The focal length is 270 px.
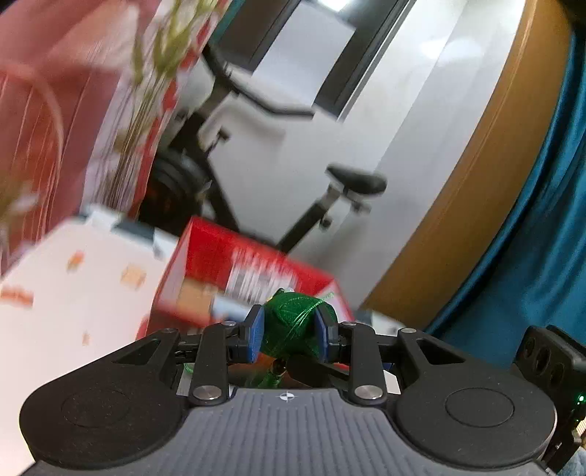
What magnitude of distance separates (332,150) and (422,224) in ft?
2.009

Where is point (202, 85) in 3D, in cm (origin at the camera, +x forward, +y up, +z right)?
(100.0, 70.6, -37.5)

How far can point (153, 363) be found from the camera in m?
0.069

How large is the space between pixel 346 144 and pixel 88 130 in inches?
44.04

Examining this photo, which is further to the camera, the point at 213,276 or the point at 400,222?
the point at 400,222

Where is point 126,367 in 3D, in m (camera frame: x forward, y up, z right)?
(0.062, -0.034, -0.046)

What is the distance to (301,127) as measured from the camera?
118.3 centimetres

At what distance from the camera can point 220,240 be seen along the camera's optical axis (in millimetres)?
475

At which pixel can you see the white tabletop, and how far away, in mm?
[73, 293], 322 mm

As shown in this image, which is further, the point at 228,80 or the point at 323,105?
the point at 323,105

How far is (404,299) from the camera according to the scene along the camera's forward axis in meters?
0.899

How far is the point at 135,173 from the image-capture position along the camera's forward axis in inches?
27.15

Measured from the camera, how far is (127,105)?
459mm

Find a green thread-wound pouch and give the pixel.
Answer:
(295,330)

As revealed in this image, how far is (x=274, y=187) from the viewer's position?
1.288m

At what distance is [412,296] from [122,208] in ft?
3.289

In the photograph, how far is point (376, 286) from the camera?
0.944 m

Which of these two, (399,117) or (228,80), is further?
(399,117)

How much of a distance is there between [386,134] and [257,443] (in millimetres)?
1414
